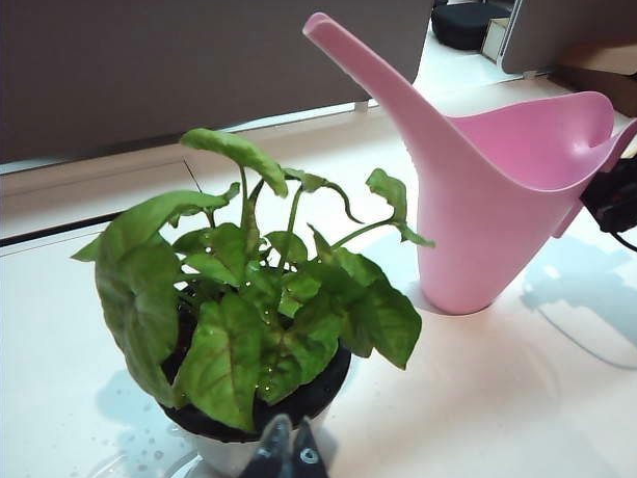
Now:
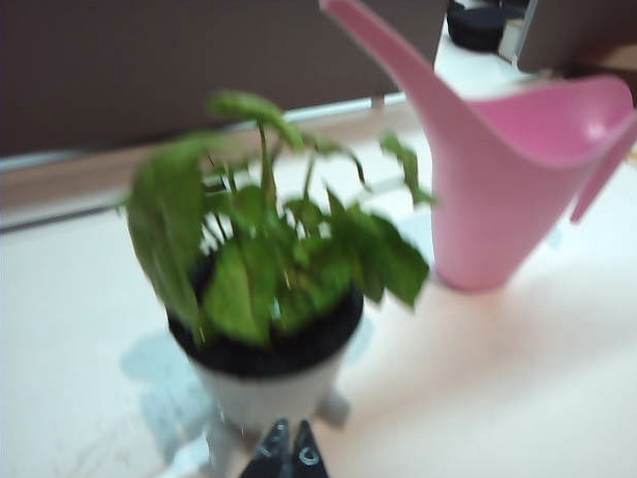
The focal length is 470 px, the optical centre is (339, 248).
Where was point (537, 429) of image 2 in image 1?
[531, 459]
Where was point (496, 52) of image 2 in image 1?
[480, 51]
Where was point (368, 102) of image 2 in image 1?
[351, 106]
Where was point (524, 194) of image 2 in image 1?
[516, 220]
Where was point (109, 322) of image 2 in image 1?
[83, 355]
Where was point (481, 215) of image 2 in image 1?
[472, 239]
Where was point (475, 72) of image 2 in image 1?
[459, 73]
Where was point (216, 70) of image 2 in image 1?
[193, 78]
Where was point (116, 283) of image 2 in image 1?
[90, 311]
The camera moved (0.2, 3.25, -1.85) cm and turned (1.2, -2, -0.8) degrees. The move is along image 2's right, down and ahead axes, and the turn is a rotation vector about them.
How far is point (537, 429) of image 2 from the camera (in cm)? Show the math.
Match in image 1: (531, 459)
Lens distortion: small
Without the rotation = (531, 459) rotated by (-1.2, 2, 0.8) degrees = (549, 477)
Parallax in y = 477 - 429 = 48 px
Pixels from centre = 477 - 248 = 229 px
Depth = (focal length × move down - pixels from centre × move ahead) / parallax = (470 × 3.25 - 229 × (-1.85)) / 48 = (1527.5 - (-423.65)) / 48 = 1951.15 / 48 = 40.6 cm
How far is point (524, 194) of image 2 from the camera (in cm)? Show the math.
Match in image 1: (516, 220)
Lens distortion: small
Without the rotation = (516, 220) rotated by (-1.2, 2, 0.8) degrees = (535, 232)
Parallax in y = 232 - 194 = 38 px
Pixels from centre = 232 - 248 = -16 px
Depth = (focal length × move down - pixels from centre × move ahead) / parallax = (470 × 3.25 - (-16) × (-1.85)) / 38 = (1527.5 - 29.6) / 38 = 1497.9 / 38 = 39.4 cm
